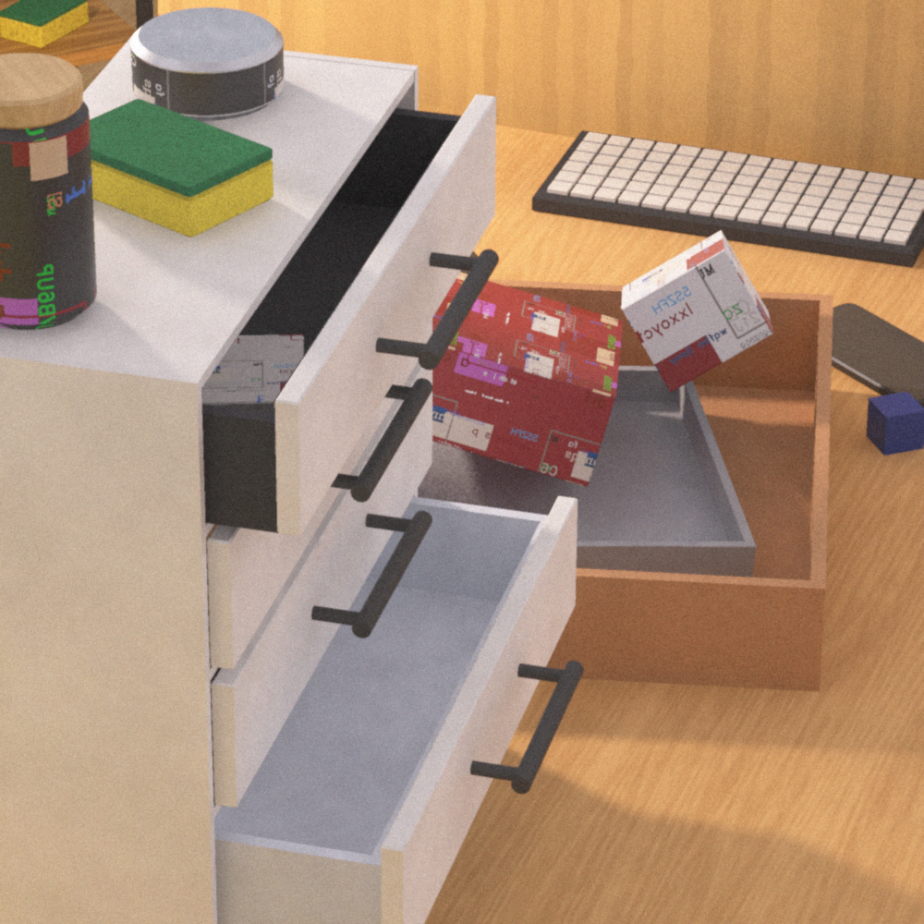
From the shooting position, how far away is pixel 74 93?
1.959m

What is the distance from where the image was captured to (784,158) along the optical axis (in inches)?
126.53

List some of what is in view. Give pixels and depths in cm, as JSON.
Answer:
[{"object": "block", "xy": [895, 423], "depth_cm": 276.8}, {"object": "phone", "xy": [877, 352], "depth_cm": 289.3}]

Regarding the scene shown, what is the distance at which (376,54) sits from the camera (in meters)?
3.304

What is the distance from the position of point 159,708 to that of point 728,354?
72.5cm

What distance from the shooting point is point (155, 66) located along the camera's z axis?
221.5 centimetres

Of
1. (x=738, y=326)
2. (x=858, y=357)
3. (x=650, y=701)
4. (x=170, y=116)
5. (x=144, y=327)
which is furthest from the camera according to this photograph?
(x=858, y=357)

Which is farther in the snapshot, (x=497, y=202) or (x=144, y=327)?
(x=497, y=202)

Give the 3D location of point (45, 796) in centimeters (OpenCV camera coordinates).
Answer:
(-21.7, 17.5, 210.4)

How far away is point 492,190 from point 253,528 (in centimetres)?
37.0

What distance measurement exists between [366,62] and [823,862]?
0.536 metres

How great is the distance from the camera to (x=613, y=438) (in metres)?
2.760

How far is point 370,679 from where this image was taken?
234.9cm

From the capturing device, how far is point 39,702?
81.71 inches

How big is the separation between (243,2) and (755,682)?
102.8cm

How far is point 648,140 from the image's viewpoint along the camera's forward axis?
318.6 cm

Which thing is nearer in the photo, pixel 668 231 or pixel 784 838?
pixel 784 838

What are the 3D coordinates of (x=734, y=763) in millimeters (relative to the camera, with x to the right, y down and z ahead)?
(165, 183, 2443)
